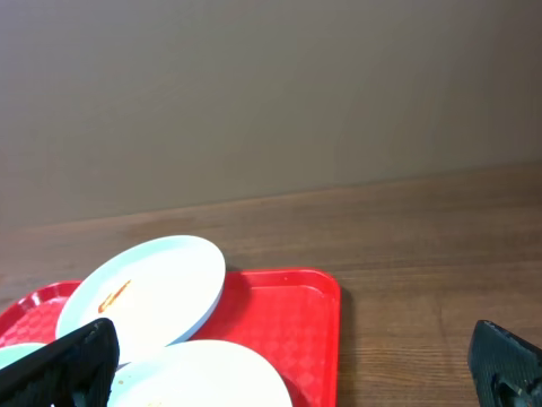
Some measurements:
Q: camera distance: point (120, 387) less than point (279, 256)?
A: yes
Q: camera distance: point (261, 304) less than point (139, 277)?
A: yes
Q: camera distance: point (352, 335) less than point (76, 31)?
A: yes
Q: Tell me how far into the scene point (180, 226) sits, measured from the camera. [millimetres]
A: 606 millimetres
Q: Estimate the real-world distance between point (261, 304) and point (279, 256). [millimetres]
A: 89 millimetres
